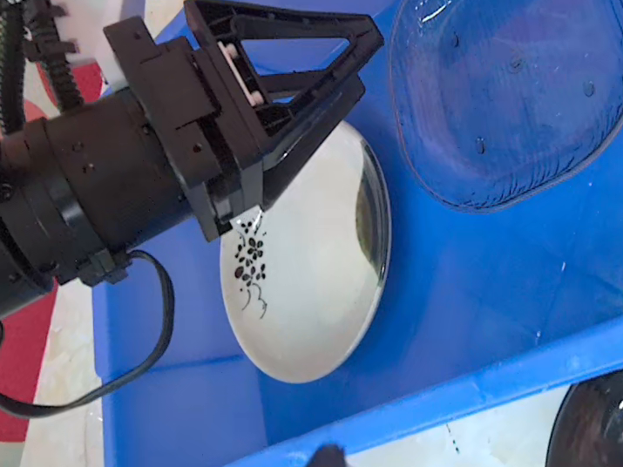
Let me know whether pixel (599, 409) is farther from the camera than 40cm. no
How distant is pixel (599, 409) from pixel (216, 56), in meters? 0.207m
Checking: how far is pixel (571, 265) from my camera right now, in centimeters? 25.9cm
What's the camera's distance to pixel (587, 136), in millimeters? 246mm
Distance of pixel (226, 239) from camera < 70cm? yes
